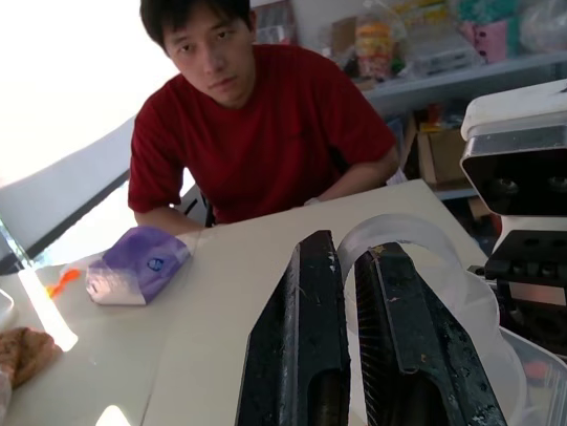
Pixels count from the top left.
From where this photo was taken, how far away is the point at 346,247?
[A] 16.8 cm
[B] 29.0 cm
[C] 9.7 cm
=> [C]
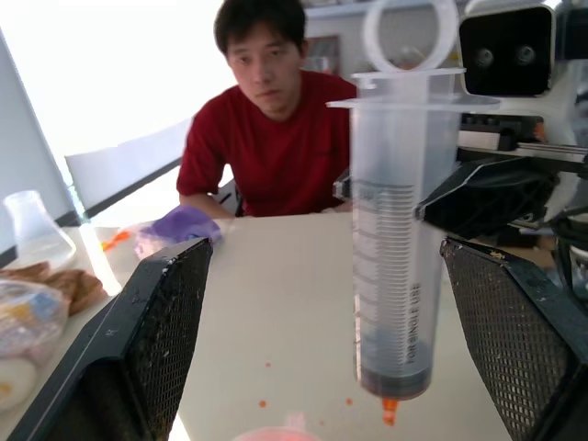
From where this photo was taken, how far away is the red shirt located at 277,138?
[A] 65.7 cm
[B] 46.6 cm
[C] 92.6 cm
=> [C]
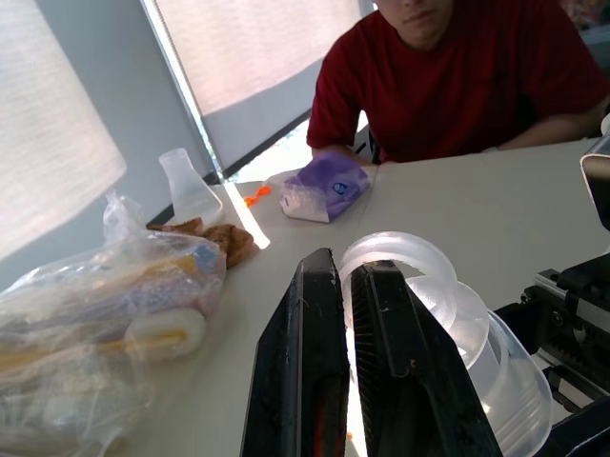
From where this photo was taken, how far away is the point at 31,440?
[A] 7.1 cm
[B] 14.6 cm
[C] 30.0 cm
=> [C]
